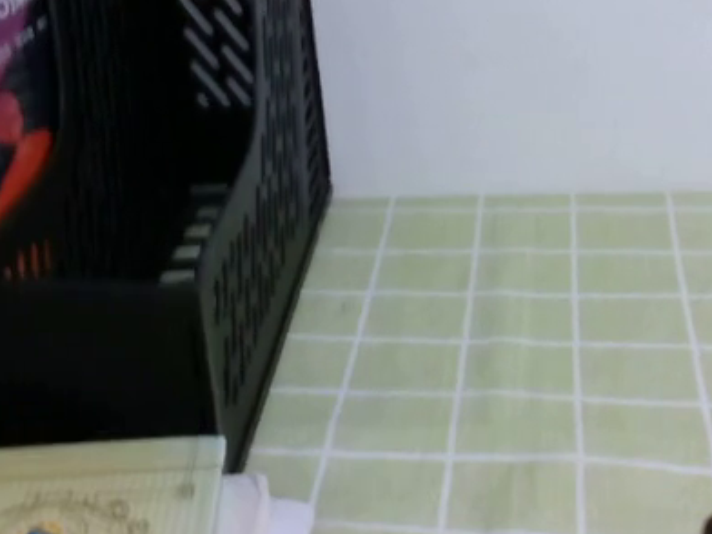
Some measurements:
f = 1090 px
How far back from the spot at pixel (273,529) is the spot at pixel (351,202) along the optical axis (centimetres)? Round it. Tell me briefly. 24 cm.
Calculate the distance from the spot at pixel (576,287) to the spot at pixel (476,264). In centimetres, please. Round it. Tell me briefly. Somewhere around 5 cm.
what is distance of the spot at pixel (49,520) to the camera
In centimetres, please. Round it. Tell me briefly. 32 cm.
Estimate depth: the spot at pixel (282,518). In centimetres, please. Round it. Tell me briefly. 37 cm, roughly.
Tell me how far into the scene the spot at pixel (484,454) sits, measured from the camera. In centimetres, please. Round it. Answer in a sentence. It's about 42 cm away.
